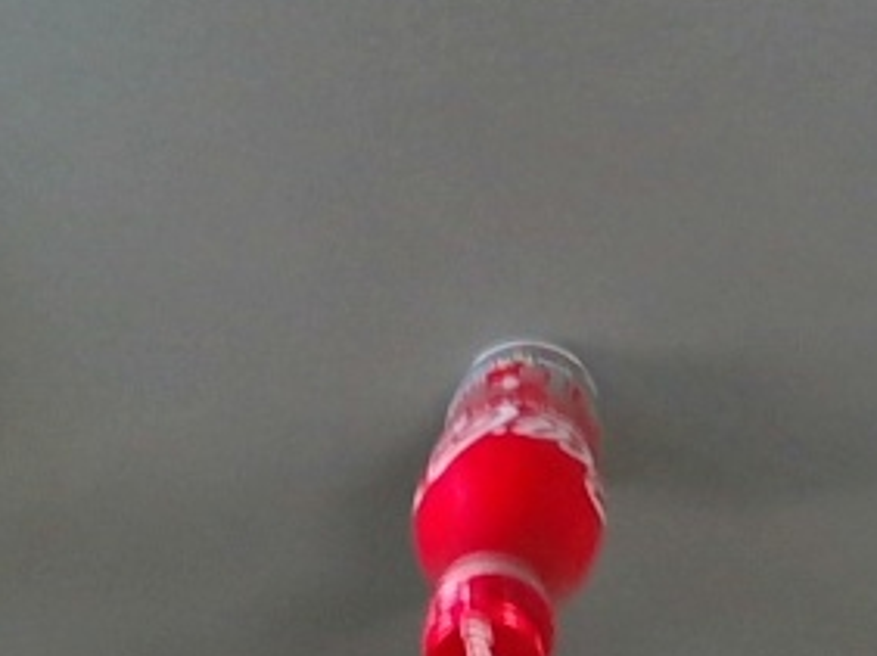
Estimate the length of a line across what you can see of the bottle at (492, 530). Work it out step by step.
Real size ≈ 4.6 cm
Endpoints: (415, 530), (601, 530)
Size in the image = 601 - 415 = 186 px
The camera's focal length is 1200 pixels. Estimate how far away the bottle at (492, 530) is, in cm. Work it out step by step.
Distance = focal length · real size / size in the image = 1200 · 4.6 / 186 = 29.7 cm
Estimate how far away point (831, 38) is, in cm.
39.0
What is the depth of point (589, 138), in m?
0.397
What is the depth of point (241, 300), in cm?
40.8
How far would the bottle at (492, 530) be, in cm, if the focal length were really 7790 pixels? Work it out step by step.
Distance = focal length · real size / size in the image = 7790 · 4.6 / 186 = 192.7 cm
